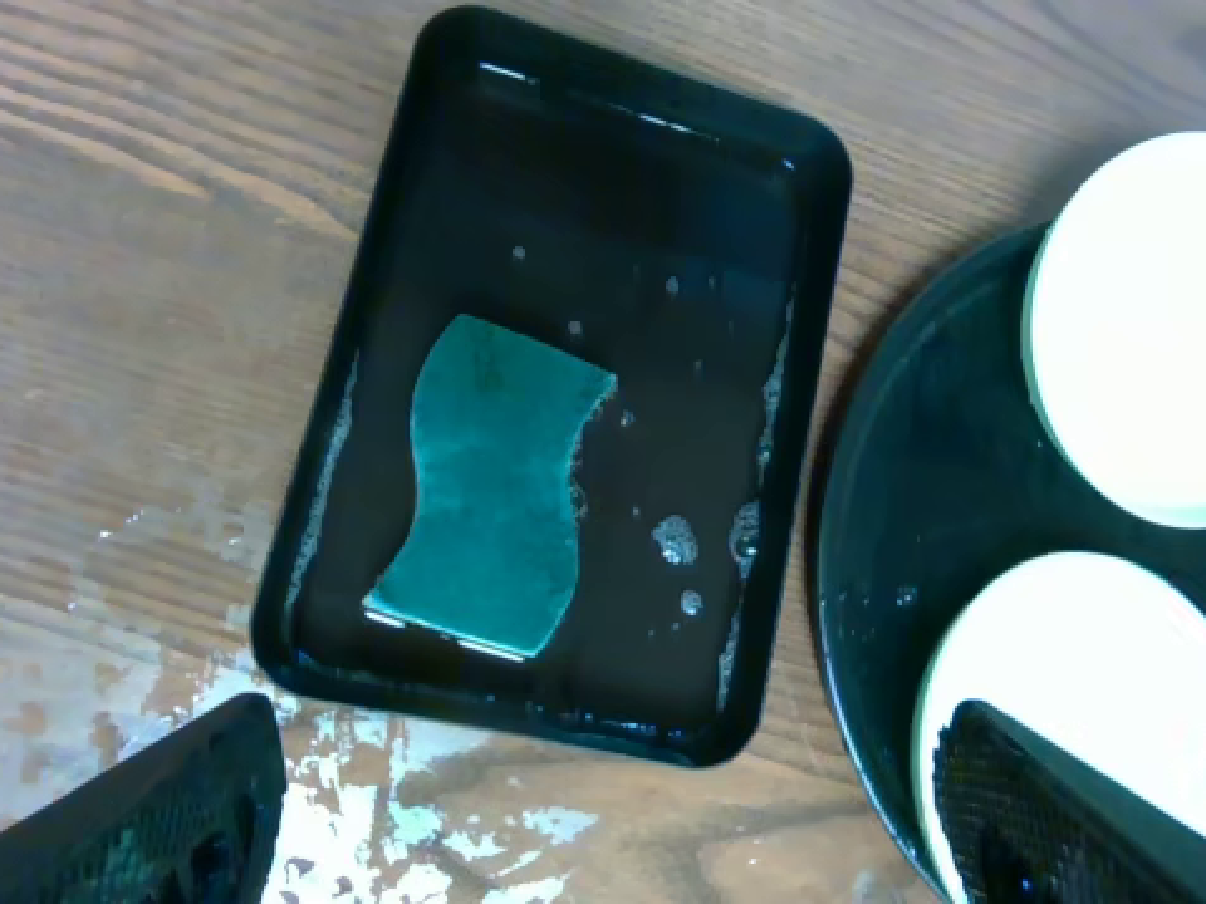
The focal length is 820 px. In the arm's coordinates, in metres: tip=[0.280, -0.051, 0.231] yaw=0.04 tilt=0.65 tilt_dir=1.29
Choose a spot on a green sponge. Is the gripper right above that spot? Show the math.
Green sponge: at (481, 578)
Spot straight below the gripper: (473, 630)
Gap right in the picture ≈ 0.002 m
Gap up in the picture ≈ 0.021 m
Picture right, in the arm's axes = (cos(yaw), sin(yaw)) = (cos(0.04), sin(0.04)) = (0.999, 0.040)
Picture up, in the arm's axes = (-sin(yaw), cos(yaw)) = (-0.040, 0.999)
Move = gap right × picture right + gap up × picture up = 0.002 × (0.999, 0.040) + 0.021 × (-0.040, 0.999) = (0.001, 0.021) m
Goal = tip + move = (0.280, -0.051) + (0.001, 0.021) = (0.281, -0.030) m
Length of the move = √(0.001² + 0.021²) = 0.021 m
Lined up (within 0.02 m)? 0.021 ≥ 0.02, so no
